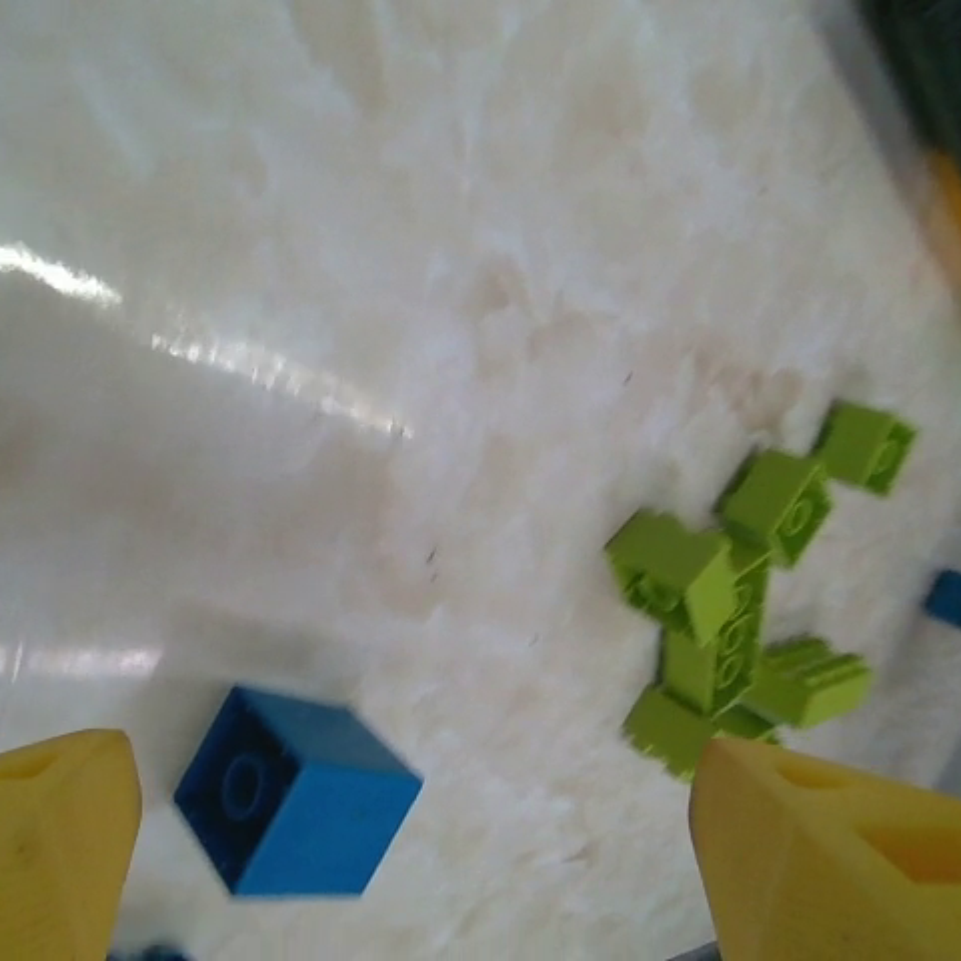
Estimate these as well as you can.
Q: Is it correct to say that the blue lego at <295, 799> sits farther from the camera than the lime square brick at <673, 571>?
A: no
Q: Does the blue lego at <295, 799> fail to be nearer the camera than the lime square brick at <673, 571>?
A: no
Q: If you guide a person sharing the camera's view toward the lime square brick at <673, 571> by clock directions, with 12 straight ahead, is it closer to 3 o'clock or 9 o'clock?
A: 3 o'clock
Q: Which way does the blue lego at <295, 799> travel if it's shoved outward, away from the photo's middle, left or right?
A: left
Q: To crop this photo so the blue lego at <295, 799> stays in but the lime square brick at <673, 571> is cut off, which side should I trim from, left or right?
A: right
